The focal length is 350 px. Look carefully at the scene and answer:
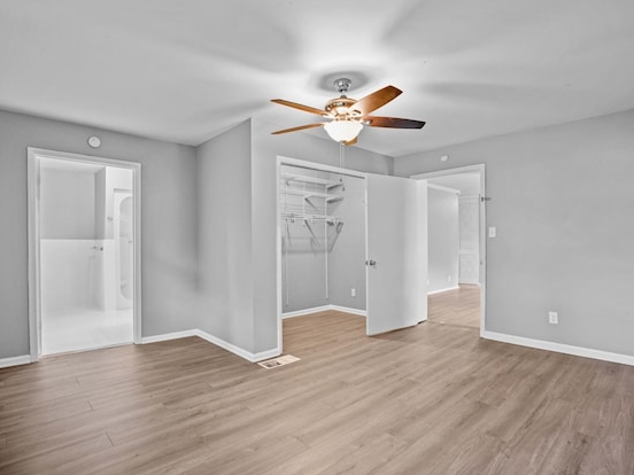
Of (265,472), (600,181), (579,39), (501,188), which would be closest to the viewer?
(265,472)

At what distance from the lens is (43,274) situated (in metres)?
6.25

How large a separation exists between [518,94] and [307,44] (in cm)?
204

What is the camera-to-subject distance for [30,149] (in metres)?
3.63

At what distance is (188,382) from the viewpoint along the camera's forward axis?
3.13m

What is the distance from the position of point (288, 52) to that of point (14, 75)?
2155mm

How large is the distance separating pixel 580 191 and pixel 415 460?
338cm

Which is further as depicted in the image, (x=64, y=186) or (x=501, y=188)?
(x=64, y=186)

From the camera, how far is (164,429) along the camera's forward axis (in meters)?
2.34

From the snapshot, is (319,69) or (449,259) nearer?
(319,69)

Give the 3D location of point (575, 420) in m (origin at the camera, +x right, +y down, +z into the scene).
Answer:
(1.78, 1.26, 2.37)

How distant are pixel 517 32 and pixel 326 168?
2.54 metres

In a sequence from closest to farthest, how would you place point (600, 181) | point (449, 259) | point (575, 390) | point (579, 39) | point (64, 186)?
1. point (579, 39)
2. point (575, 390)
3. point (600, 181)
4. point (64, 186)
5. point (449, 259)

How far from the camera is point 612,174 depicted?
3.54 meters

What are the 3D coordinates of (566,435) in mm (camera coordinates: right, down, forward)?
(1584, 1257, 2188)

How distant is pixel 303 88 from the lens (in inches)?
119

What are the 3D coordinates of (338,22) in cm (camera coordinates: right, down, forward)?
(13, -126, 206)

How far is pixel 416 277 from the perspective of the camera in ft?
16.8

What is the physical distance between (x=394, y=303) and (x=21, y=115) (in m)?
4.75

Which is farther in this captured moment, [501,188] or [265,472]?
[501,188]

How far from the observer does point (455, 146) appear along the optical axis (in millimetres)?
4785

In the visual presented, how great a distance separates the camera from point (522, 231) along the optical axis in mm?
4129

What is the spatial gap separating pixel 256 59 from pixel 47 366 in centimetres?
356
